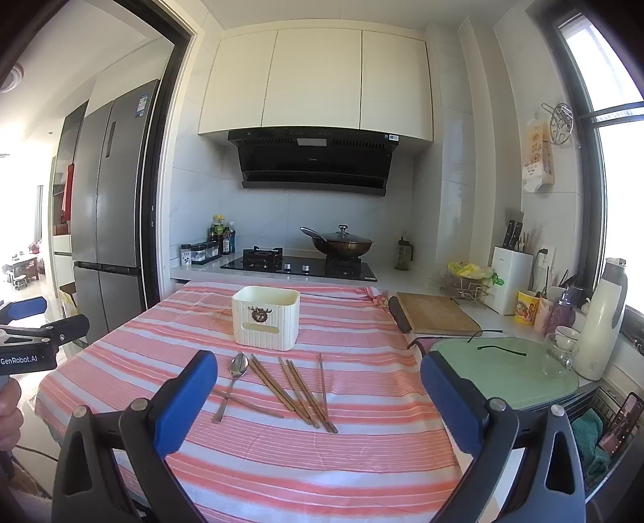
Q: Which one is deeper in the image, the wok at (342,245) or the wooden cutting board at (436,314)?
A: The wok, I'd say.
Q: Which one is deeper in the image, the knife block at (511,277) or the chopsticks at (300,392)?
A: The knife block, I'd say.
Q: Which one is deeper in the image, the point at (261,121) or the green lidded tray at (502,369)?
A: The point at (261,121), I'd say.
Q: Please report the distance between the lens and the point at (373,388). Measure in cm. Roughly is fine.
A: 47 cm.
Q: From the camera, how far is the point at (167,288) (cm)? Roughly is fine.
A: Looks like 106 cm.
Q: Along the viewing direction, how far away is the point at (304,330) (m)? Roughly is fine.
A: Depth: 0.71 m.
